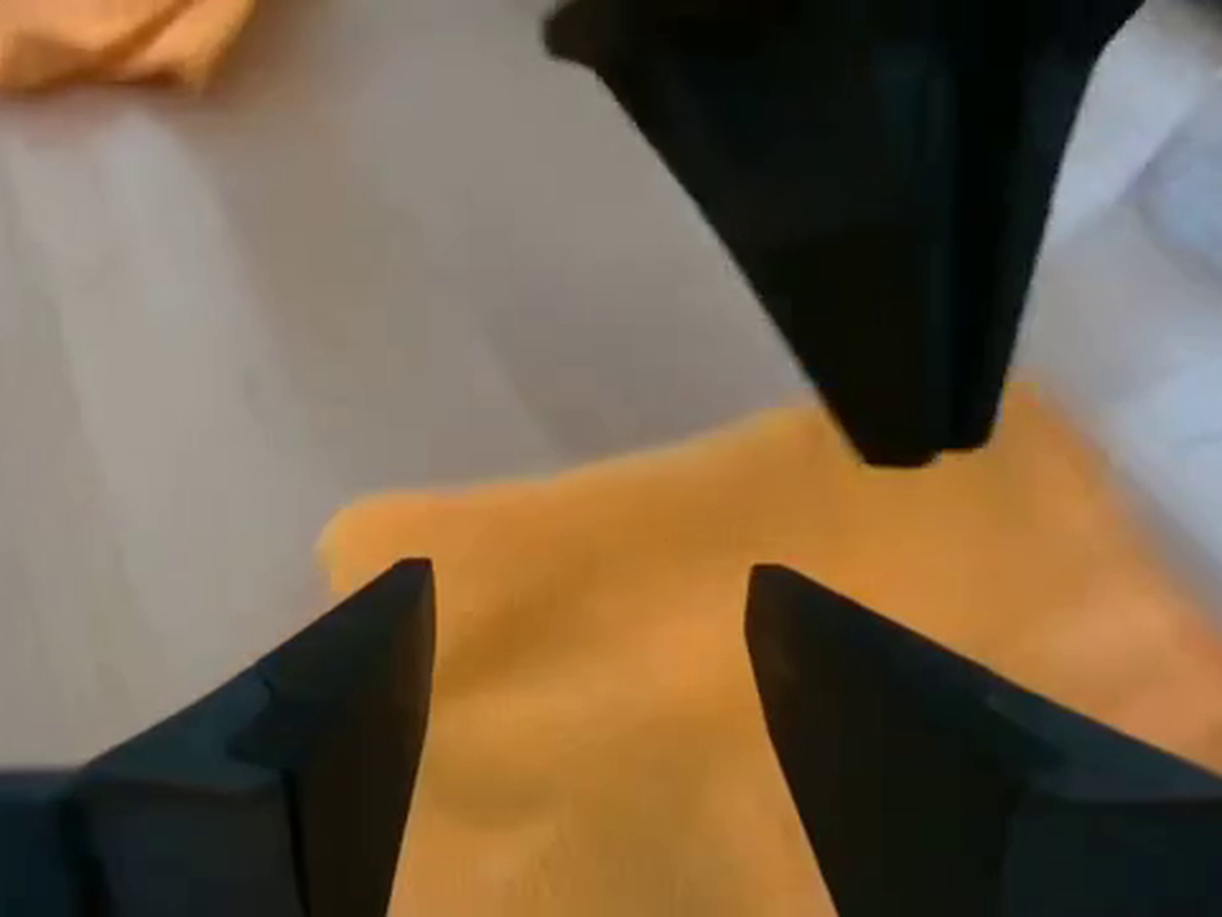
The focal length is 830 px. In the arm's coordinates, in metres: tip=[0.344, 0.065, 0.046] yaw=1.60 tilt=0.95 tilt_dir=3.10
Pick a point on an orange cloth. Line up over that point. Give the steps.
Orange cloth: at (602, 803)
Going straight down, the gripper lands at: (541, 727)
Offset right in the picture: about 0.011 m
Offset up in the picture: about -0.013 m
Picture right, in the arm's axes = (cos(yaw), sin(yaw)) = (cos(1.60), sin(1.60)) = (-0.029, 1.000)
Picture up, in the arm's axes = (-sin(yaw), cos(yaw)) = (-1.000, -0.029)
Move = offset right * picture right + offset up * picture up = 0.011 * (-0.029, 1.000) + (-0.013) * (-1.000, -0.029) = (0.013, 0.011) m
Target = tip + move = (0.344, 0.065) + (0.013, 0.011) = (0.357, 0.076) m
Distance to move = sqrt(0.013^2 + 0.011^2) = 0.017 m
Lined up to begin with (within 0.02 m)? 0.017 < 0.02, so yes
